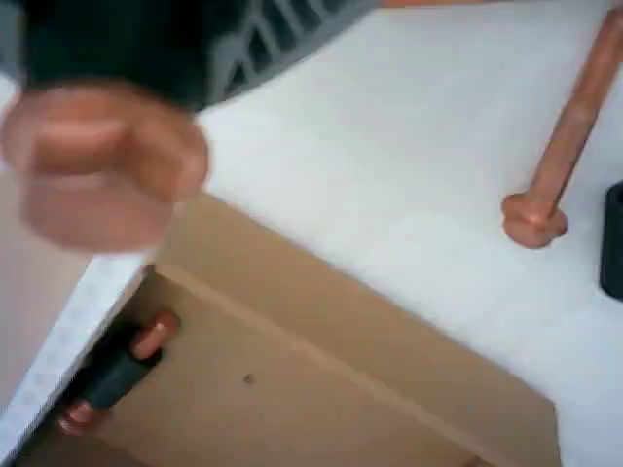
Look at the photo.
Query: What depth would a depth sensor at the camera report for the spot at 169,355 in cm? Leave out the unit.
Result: 25.6
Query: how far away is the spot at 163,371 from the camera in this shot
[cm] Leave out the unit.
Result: 25.8
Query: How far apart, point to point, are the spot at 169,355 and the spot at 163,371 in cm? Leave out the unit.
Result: 1.1
